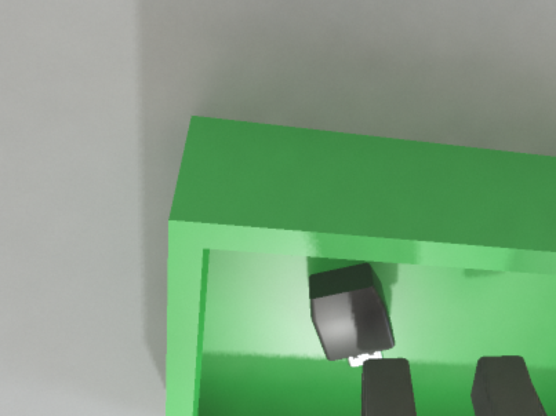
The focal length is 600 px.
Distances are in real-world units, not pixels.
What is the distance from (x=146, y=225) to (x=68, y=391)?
0.194 feet

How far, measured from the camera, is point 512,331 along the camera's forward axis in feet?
0.444

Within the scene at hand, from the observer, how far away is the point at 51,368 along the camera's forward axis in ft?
0.479

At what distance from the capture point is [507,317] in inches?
5.20

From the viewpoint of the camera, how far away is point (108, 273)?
126 mm

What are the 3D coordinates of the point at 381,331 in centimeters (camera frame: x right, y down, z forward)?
(2.1, 2.5, 12.2)

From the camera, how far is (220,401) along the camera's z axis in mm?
151

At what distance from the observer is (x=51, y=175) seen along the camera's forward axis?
0.363 ft

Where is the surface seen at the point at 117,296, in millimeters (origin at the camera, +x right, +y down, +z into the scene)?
(-33, 19, 131)

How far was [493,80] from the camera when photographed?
98mm

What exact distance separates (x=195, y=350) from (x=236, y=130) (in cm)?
3.7

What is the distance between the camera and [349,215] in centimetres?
8.7

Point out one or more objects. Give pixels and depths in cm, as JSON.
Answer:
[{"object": "plug", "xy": [351, 314], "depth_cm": 11.9}, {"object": "tray", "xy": [462, 208], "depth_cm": 9.1}]

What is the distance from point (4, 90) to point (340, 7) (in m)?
0.055
